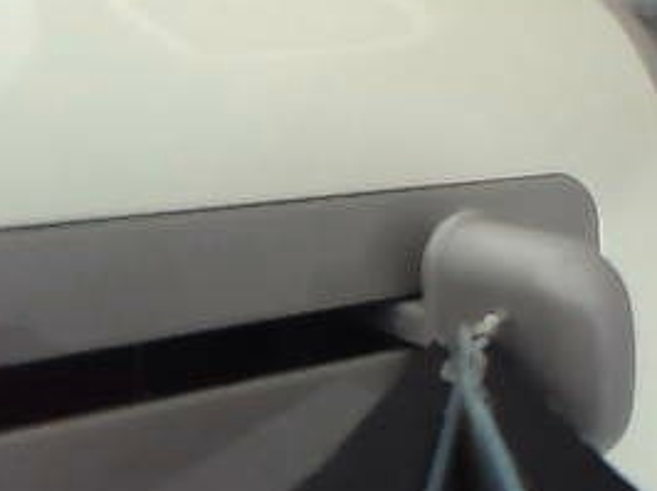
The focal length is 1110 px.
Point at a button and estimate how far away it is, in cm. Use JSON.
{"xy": [527, 287], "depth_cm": 13.5}
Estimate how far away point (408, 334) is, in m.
0.146
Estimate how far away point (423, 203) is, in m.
0.146
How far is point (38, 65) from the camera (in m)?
0.121
